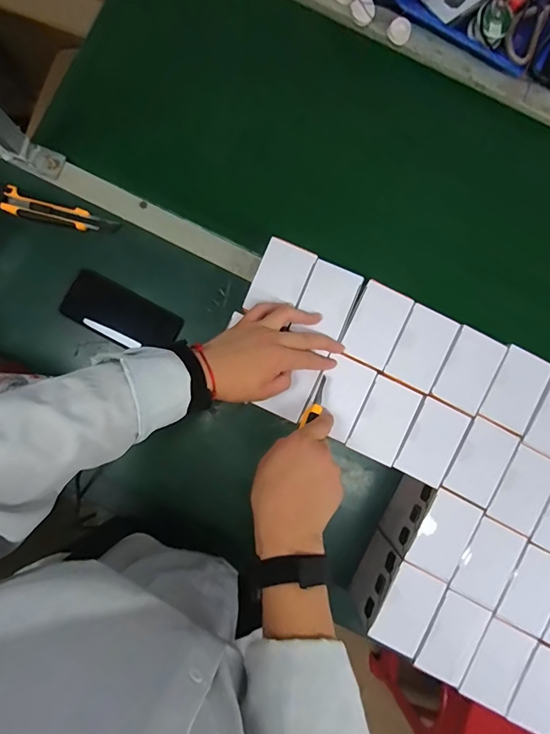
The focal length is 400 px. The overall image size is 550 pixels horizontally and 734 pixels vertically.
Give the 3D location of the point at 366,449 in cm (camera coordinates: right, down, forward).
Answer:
(11.2, 10.0, 48.9)

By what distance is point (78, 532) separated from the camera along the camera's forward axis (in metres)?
0.581

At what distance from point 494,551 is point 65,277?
2.275 feet

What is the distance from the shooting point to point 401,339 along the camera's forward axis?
49.6 cm

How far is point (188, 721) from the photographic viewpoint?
0.253 metres

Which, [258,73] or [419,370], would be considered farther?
[258,73]

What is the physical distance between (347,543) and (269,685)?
0.323 m

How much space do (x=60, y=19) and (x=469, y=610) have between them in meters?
1.820

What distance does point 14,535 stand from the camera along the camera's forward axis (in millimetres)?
316

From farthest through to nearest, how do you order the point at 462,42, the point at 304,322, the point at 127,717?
the point at 462,42
the point at 304,322
the point at 127,717

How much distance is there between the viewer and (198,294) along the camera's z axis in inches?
24.31

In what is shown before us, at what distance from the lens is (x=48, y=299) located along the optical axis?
60.2 centimetres

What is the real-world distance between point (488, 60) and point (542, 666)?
0.846 m

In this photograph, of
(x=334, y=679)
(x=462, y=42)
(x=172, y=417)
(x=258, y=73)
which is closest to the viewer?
(x=334, y=679)

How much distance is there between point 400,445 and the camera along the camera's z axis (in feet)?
1.611

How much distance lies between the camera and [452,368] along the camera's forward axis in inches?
19.56

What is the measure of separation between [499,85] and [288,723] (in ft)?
2.769

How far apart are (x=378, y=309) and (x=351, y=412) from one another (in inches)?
5.23

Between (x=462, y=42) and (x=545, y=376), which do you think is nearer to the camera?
(x=545, y=376)

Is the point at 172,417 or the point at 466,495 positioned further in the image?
the point at 466,495

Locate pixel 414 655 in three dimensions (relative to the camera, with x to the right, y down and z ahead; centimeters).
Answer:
(16.6, 34.4, 47.8)

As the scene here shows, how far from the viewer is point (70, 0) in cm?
123.8

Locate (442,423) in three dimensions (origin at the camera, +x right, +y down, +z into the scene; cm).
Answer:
(20.5, 6.9, 49.1)
